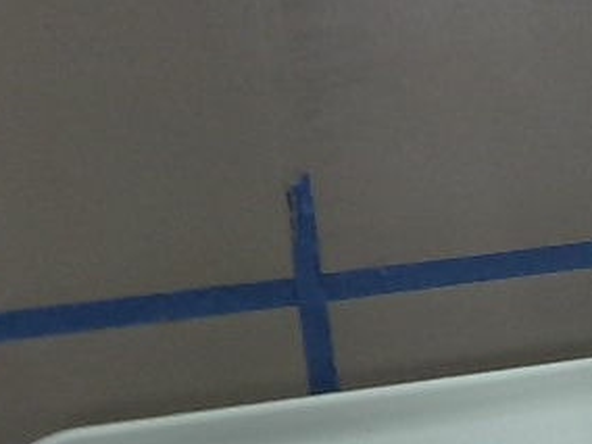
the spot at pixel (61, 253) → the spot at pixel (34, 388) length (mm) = 42
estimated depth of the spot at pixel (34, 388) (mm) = 296
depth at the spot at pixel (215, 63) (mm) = 329
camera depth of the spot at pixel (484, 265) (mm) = 321
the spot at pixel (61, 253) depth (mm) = 307
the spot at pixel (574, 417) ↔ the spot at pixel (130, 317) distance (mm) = 145
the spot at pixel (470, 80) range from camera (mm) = 339
